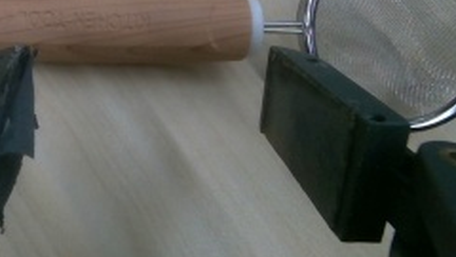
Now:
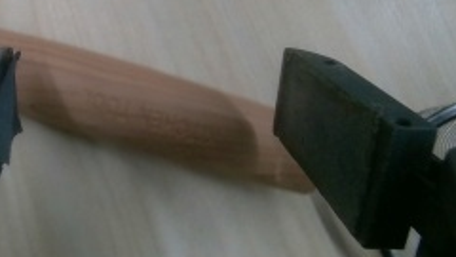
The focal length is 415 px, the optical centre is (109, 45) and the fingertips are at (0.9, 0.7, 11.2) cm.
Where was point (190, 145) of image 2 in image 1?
[128, 35]
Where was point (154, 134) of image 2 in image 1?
[93, 33]
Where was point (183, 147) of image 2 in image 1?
[122, 38]
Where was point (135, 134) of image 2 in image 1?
[76, 39]
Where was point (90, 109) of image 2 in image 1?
[29, 27]
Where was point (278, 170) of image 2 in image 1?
[211, 37]
